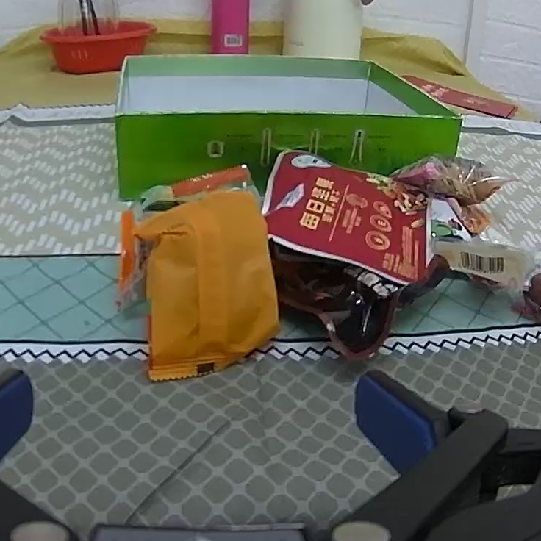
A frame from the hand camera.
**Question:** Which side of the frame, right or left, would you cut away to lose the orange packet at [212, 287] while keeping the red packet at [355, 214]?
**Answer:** left

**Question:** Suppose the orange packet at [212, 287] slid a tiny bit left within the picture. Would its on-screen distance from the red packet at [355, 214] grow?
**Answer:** yes

